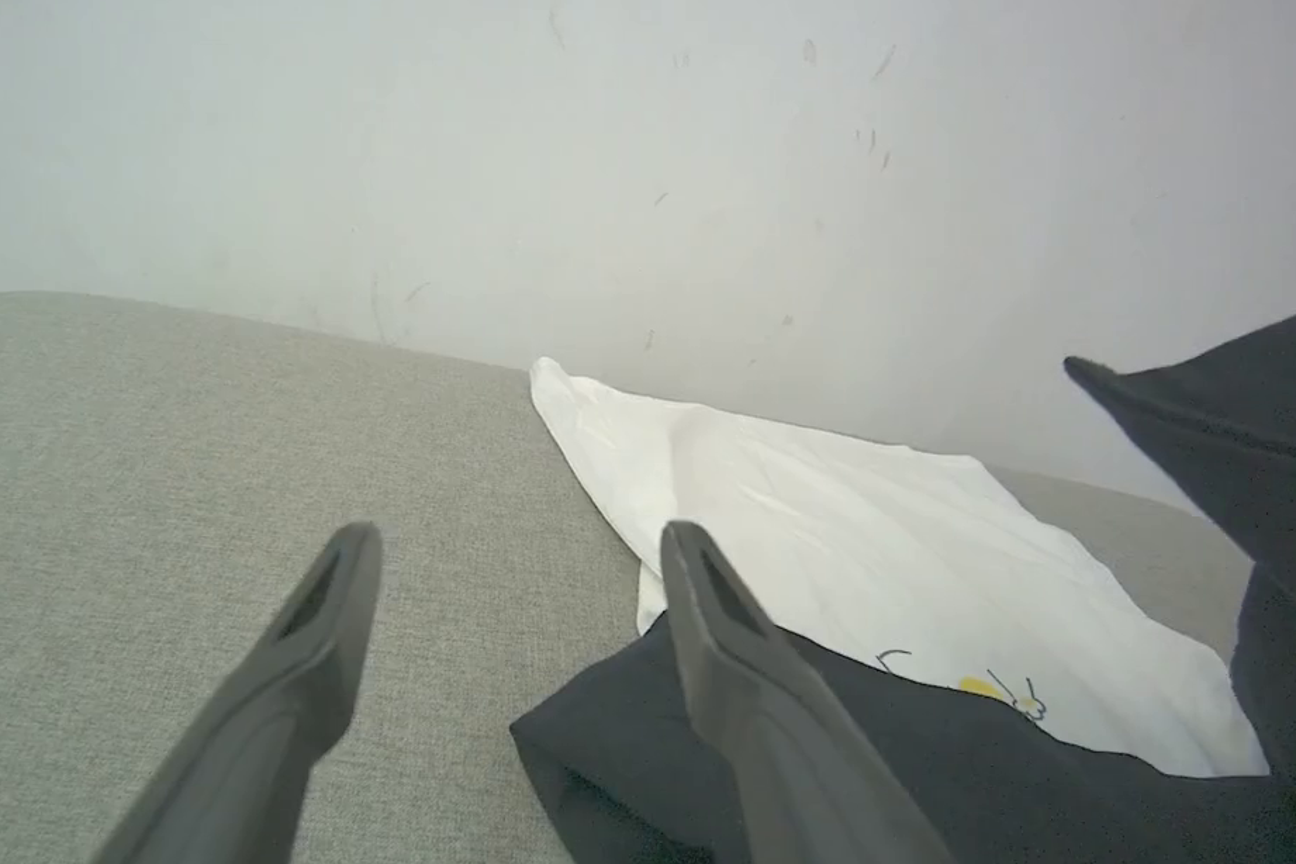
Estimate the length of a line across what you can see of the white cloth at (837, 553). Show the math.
True size ≈ 34.9 cm
Edges: (583, 486), (1214, 653)
Size in the image = √((1214 - 583)² + (653 - 486)²) = 653 px
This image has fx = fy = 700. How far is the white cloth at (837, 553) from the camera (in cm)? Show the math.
Distance = focal length × true size / size in the image = 700 × 34.9 / 653 = 37.4 cm
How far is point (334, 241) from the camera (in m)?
0.632
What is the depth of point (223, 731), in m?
0.068
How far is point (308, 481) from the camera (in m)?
0.335
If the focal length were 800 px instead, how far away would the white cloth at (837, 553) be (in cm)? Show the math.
Distance = focal length × true size / size in the image = 800 × 34.9 / 653 = 42.8 cm
